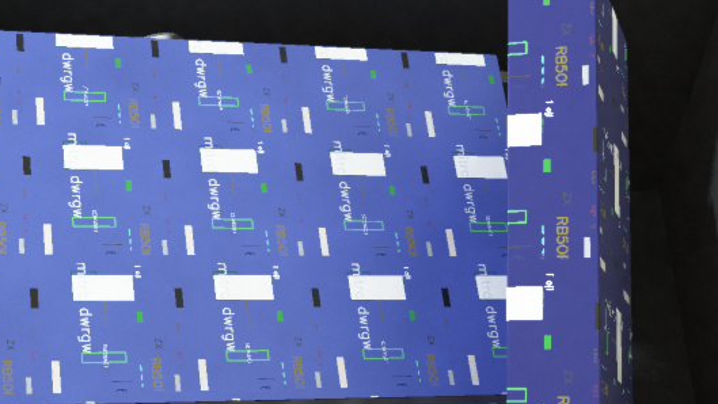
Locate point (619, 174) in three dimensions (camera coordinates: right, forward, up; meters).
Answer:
(0.109, 0.696, 0.012)

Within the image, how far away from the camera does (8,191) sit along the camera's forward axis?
67.0 centimetres

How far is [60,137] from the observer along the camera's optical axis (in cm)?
68.9

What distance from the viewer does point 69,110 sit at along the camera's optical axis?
696mm

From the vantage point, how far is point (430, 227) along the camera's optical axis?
72.9 cm

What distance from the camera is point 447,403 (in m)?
0.709

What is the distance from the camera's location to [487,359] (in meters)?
0.709

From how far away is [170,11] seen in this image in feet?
2.612

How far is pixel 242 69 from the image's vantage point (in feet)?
2.405

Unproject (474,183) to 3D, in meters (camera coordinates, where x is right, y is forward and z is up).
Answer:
(0.052, 0.746, 0.008)

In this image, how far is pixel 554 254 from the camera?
634 millimetres
